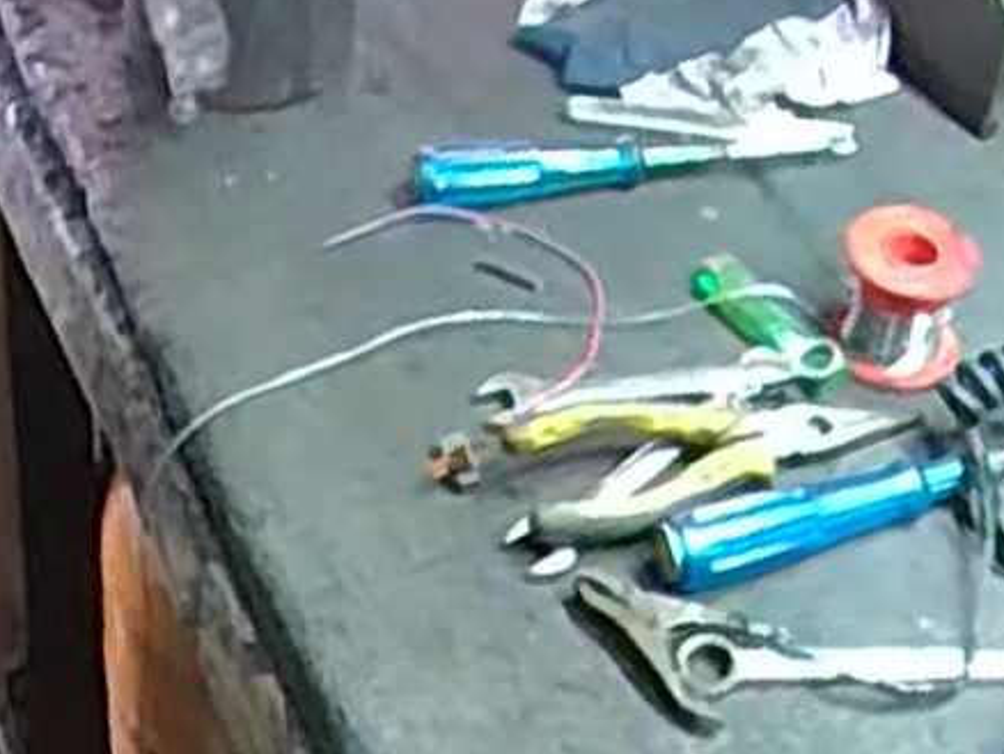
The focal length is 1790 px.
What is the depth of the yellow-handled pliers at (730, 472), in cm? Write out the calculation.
Opposite edges: (515, 540), (859, 409)
Real size across the view ≈ 13.8 cm
Size in the image = sqrt((859 - 515)^2 + (540 - 409)^2) = 368 px
Depth = focal length * real size / size in the image = 1790 * 13.8 / 368 = 67.1 cm
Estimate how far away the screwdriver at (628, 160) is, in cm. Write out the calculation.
Opposite edges: (407, 181), (855, 148)
Real size across the view ≈ 20.4 cm
Size in the image = sqrt((855 - 407)^2 + (181 - 148)^2) = 449 px
Depth = focal length * real size / size in the image = 1790 * 20.4 / 449 = 81.3 cm
